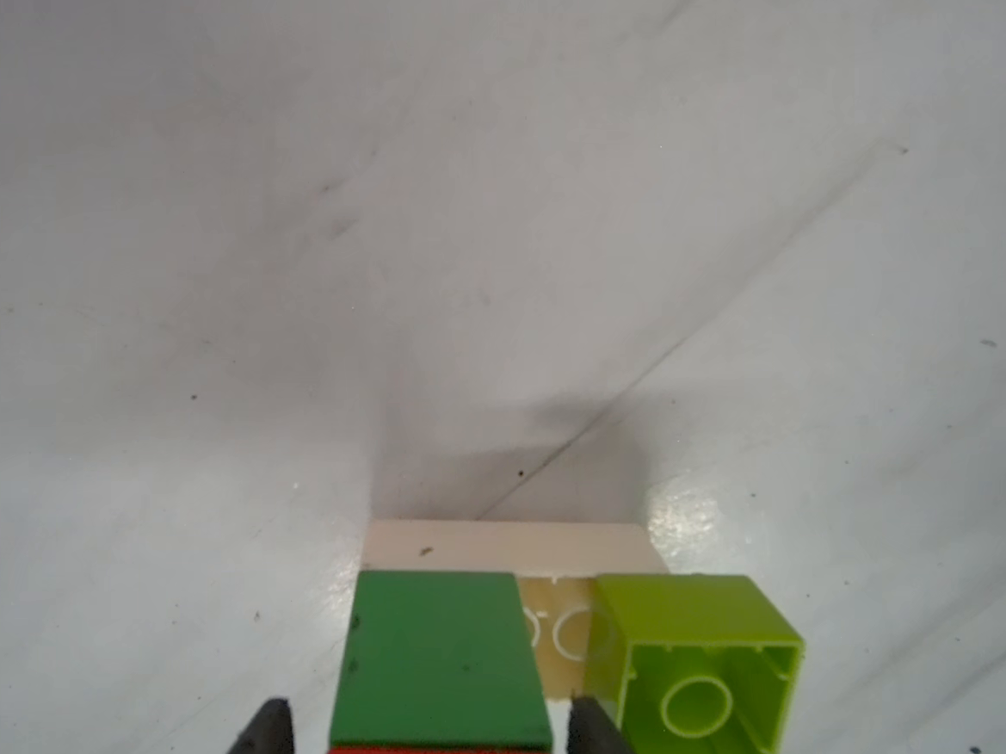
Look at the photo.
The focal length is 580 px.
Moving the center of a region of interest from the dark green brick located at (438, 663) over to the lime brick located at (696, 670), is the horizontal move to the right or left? right
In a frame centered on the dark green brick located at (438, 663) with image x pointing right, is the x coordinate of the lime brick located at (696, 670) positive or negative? positive
